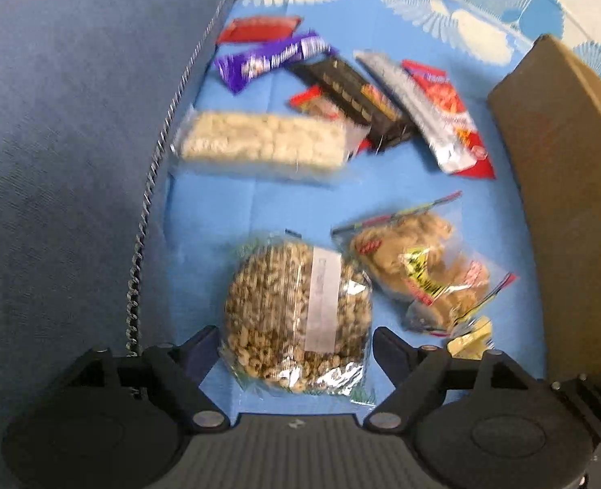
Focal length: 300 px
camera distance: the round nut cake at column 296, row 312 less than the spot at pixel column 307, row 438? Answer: no
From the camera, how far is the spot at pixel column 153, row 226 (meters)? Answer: 0.159 meters
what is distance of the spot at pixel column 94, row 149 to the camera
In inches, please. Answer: 3.7 inches
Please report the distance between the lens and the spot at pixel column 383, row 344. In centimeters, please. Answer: 12.1 centimeters
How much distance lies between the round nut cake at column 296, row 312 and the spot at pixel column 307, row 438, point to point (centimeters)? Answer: 8.9 centimeters
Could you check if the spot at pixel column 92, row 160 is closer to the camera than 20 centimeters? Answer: yes
